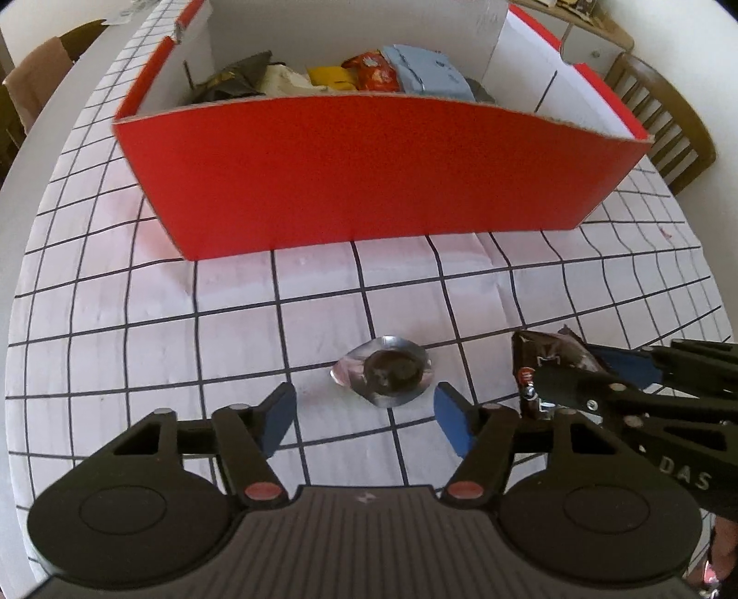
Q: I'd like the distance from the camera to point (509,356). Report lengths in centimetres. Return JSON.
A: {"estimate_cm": 18.4}
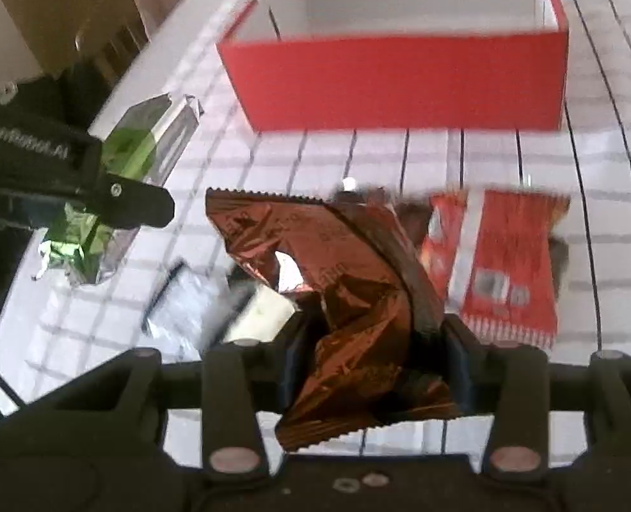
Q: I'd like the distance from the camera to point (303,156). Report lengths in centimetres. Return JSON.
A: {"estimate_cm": 40.6}
